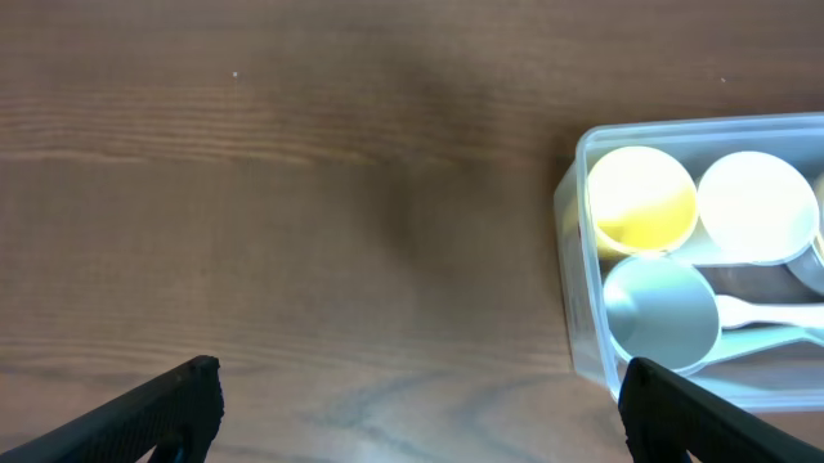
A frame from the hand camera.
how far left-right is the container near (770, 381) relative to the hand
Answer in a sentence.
My estimate is 29.2 cm to the right.
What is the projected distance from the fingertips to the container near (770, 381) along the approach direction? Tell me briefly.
18.2 cm or so.
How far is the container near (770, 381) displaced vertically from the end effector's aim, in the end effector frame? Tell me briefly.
18.8 cm down relative to the gripper axis.
